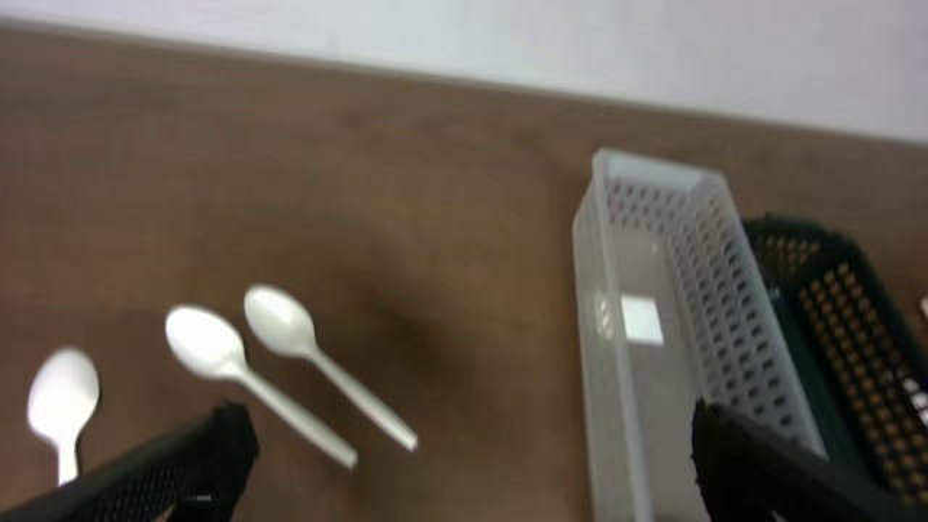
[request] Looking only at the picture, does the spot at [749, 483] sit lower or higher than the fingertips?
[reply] Lower.
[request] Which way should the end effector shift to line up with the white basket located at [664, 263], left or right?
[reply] Right.
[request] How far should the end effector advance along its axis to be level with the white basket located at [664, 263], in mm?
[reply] 356 mm.
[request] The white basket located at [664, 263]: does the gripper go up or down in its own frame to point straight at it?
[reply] Down.
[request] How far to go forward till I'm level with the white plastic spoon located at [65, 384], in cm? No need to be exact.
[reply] 17 cm.
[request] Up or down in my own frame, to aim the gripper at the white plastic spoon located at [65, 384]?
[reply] Down.
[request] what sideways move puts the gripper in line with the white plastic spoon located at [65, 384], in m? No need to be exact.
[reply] Left by 0.27 m.
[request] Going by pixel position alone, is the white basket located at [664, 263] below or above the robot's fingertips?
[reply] Above.
